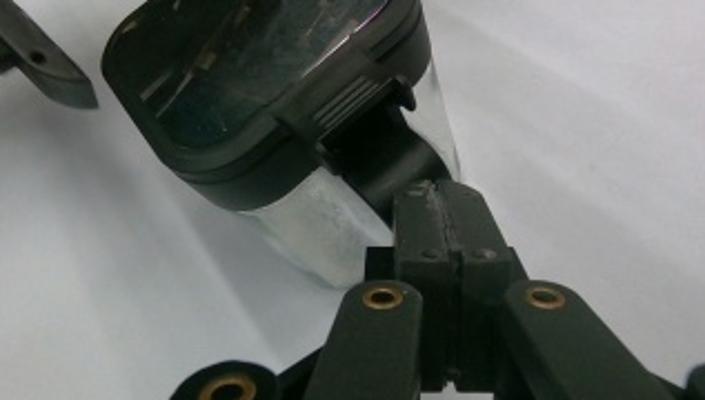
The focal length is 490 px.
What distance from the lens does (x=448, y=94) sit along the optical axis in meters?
0.206

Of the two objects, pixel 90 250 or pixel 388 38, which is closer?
pixel 388 38

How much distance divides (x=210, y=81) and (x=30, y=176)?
211mm

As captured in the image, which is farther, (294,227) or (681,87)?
(681,87)

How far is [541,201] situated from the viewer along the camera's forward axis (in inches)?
6.61

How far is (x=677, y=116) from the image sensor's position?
164 mm

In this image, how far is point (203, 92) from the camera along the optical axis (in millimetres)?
123

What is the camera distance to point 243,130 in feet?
0.371

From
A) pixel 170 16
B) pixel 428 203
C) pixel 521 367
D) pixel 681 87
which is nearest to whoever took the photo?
pixel 521 367

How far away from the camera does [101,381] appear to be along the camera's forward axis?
0.650 feet

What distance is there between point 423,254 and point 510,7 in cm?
18.0

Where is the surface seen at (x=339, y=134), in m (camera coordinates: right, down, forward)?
(-0.003, -0.015, 0.112)

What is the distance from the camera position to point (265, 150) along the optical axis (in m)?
0.113

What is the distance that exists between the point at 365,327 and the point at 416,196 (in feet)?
0.133

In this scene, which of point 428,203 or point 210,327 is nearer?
point 428,203

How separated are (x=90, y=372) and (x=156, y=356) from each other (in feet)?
0.101

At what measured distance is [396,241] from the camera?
0.278ft

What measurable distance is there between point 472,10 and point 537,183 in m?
0.100

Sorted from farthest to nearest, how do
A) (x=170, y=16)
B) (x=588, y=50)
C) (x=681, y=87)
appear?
(x=588, y=50), (x=681, y=87), (x=170, y=16)

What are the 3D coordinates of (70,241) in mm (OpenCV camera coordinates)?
(-135, 20, 243)

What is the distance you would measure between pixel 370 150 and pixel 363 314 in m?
0.039

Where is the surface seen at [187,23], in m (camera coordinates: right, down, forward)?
(-0.044, -0.048, 0.135)

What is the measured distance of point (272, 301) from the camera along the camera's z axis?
0.616 ft
